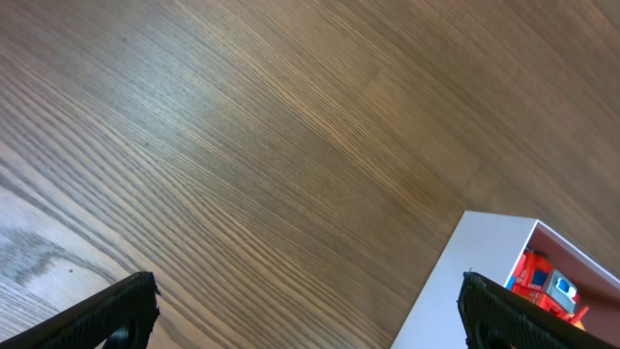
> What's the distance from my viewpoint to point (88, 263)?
27.7 cm.
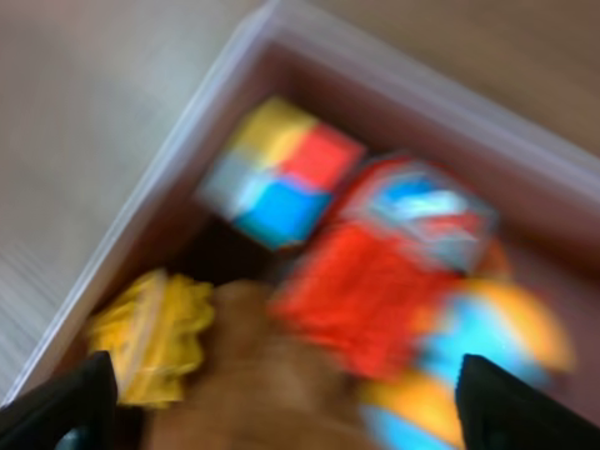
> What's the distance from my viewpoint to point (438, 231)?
15.1 cm.
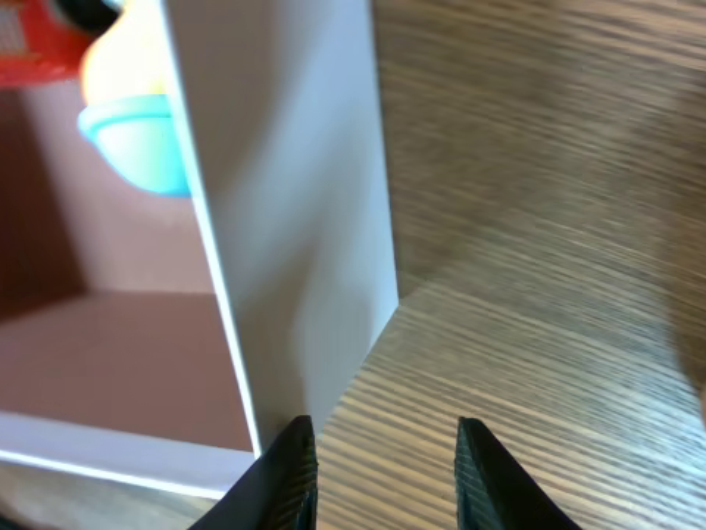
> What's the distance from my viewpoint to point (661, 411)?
15.3 cm.
